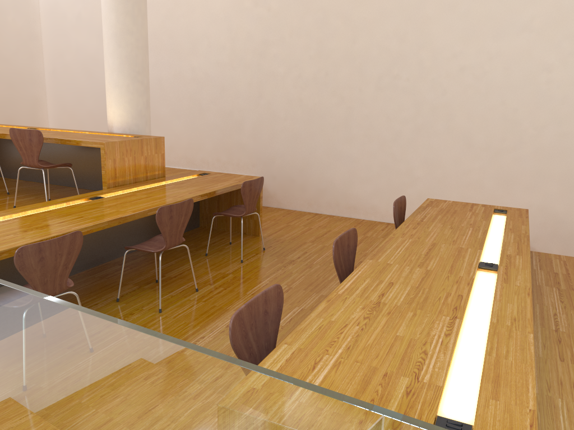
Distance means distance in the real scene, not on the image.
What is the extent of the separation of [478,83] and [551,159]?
104 centimetres

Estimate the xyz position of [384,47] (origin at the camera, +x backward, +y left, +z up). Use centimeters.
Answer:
(-540, -106, 182)

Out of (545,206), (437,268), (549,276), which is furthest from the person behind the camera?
(545,206)

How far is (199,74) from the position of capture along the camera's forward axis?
6.44 meters

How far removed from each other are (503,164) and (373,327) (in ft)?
13.1

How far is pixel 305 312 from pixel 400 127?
2953 millimetres

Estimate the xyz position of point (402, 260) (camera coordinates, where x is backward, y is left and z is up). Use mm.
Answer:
(-2511, -585, -228)

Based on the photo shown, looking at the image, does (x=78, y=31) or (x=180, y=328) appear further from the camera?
(x=78, y=31)

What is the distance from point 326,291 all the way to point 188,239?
176 cm

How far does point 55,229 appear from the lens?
2.86m

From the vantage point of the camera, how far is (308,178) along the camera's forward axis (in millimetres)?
6083

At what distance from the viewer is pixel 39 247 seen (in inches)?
91.1

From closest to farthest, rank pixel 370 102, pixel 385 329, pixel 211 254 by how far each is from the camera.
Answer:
pixel 385 329 → pixel 211 254 → pixel 370 102

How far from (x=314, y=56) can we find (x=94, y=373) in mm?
4945

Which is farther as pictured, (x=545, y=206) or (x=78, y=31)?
(x=78, y=31)

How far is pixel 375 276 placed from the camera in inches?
89.0

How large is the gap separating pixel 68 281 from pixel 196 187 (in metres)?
1.75

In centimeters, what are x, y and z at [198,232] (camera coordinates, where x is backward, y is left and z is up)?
(-512, 91, -18)

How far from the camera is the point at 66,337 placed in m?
1.49

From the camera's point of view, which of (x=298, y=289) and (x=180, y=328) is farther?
(x=298, y=289)

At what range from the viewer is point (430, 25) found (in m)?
5.16

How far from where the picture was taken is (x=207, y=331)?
9.82ft

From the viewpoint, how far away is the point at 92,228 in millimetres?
2984
